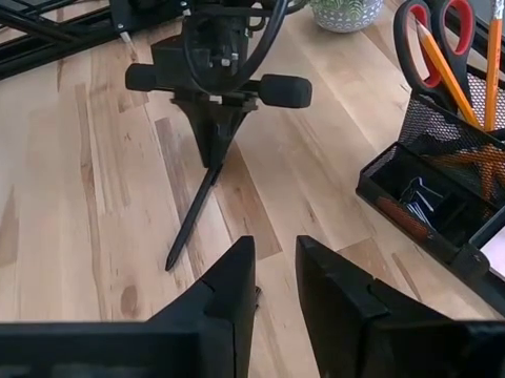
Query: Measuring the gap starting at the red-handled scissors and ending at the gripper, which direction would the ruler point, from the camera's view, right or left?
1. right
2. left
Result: 2. left
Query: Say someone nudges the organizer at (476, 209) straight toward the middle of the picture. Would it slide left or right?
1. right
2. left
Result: 2. left
